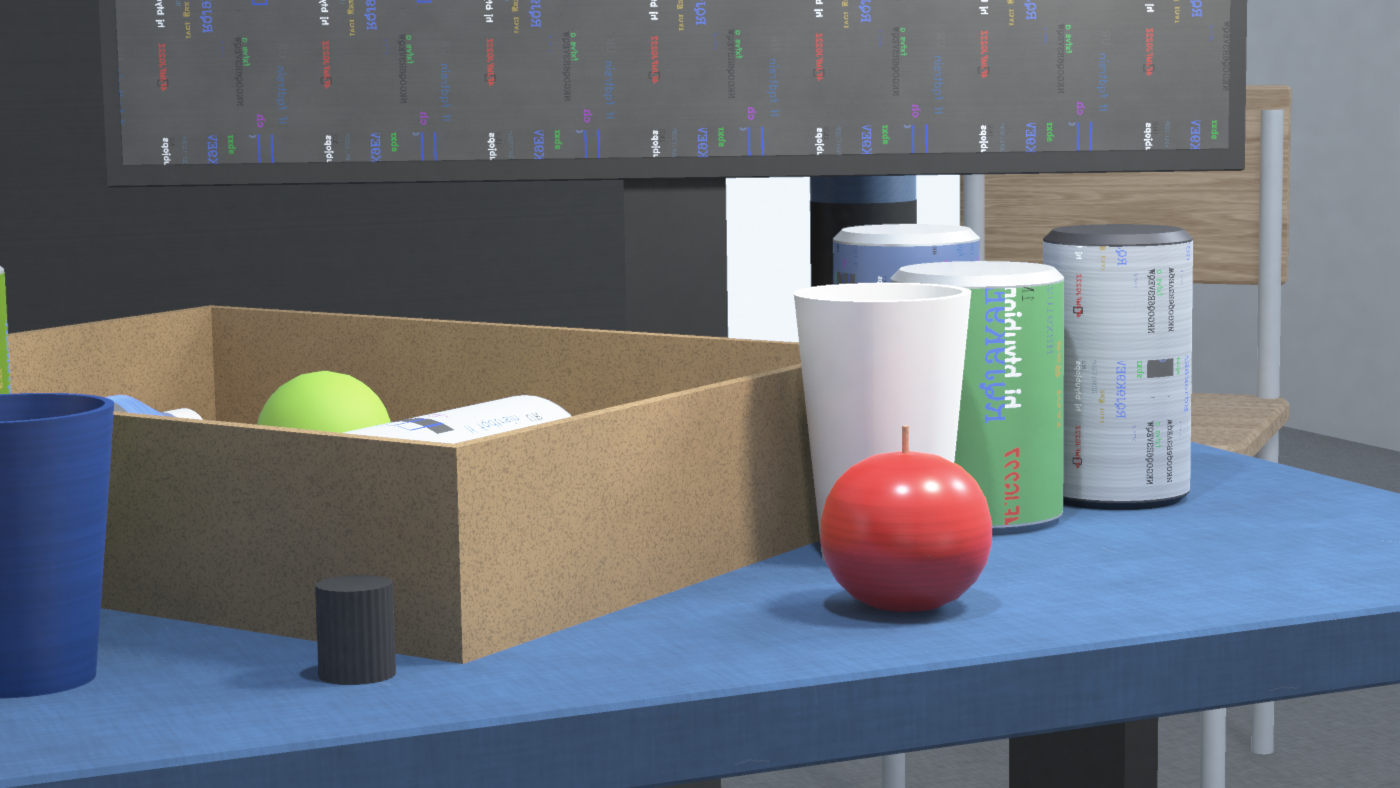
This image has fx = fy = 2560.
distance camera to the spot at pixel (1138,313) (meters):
1.117
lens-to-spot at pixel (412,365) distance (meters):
1.254
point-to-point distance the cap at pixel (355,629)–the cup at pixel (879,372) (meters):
0.252
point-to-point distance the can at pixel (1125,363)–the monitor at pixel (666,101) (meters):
0.347
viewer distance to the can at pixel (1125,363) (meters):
1.120
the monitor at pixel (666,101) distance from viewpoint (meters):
1.362
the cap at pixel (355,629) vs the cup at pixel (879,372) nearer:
cap
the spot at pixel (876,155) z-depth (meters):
1.365
